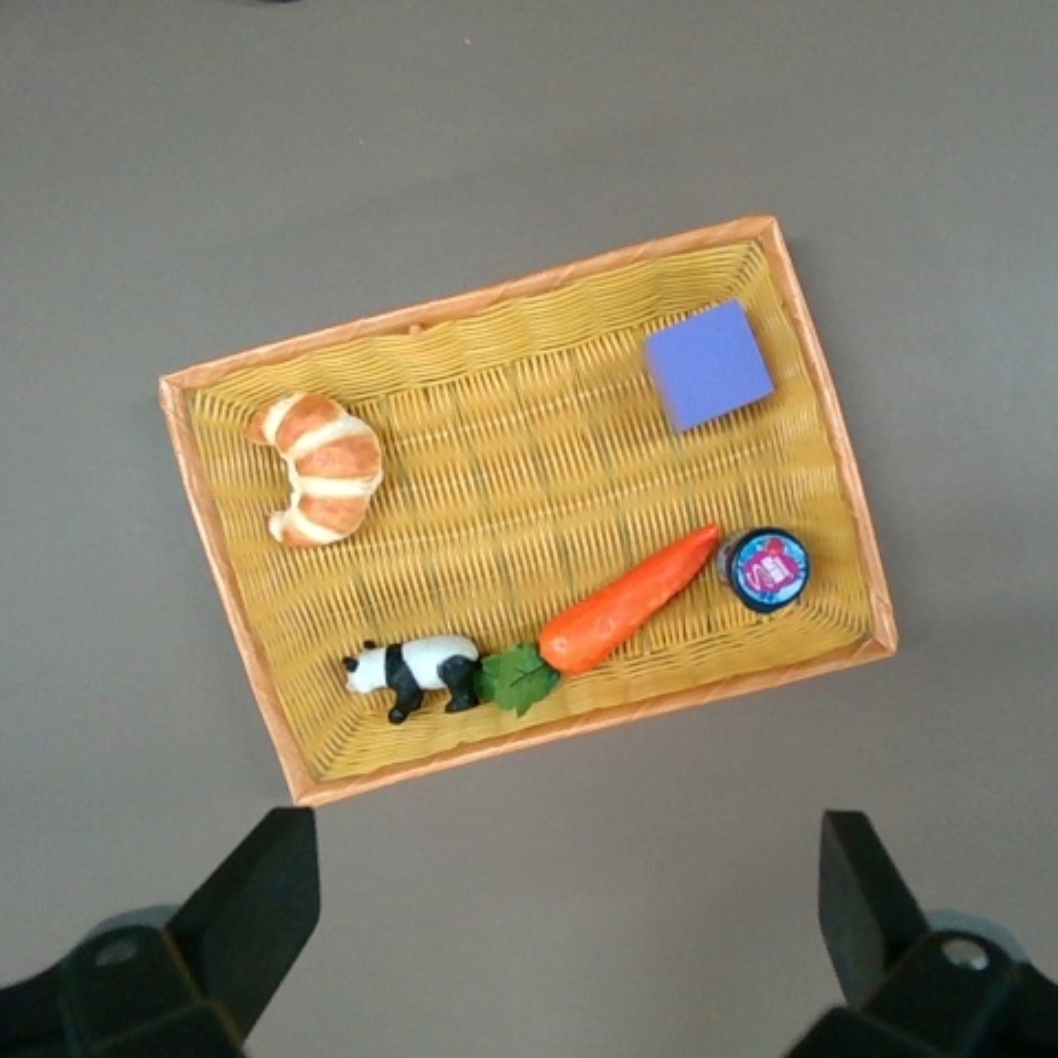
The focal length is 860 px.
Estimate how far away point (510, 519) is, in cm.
58.4
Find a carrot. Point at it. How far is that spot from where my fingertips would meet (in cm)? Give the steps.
Where the fingertips would meet: pixel (568, 861), depth ≈ 16.4 cm
Carrot: pixel (583, 633), depth ≈ 55.2 cm
Ahead = object depth − fingertip depth = 55.2 − 16.4 = 38.8 cm
Right of the fingertips ≈ -1.5 cm
Down from the fingertips ≈ -0.1 cm
Straight-line distance = √(ahead² + right² + down²) = √(38.8² + (-1.5)² + (-0.1)²) = 38.8 cm
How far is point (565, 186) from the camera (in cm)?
57.8
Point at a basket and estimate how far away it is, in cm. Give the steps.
Pixel: (538, 472)
Edge pixels: (223, 596), (842, 428)
Span in pixels = √((842 − 223)² + (596 − 428)²) = 641 px
Actual span ≈ 39.5 cm
Distance from the camera = focal length × actual span / span in pixels = 860 × 39.5 / 641 = 53.0 cm
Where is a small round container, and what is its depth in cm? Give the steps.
Pixel: (763, 563)
Edge pixels: (736, 537), (797, 597)
Span in pixels = √((797 − 736)² + (597 − 537)²) = 86 px
Actual span ≈ 5.0 cm
Distance from the camera = focal length × actual span / span in pixels = 860 × 5.0 / 86 = 50.0 cm
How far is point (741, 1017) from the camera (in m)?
0.608
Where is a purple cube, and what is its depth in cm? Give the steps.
Pixel: (706, 358)
Edge pixels: (658, 385), (756, 346)
Span in pixels = √((756 − 658)² + (385 − 346)²) = 105 px
Actual span ≈ 6.4 cm
Distance from the camera = focal length × actual span / span in pixels = 860 × 6.4 / 105 = 52.4 cm
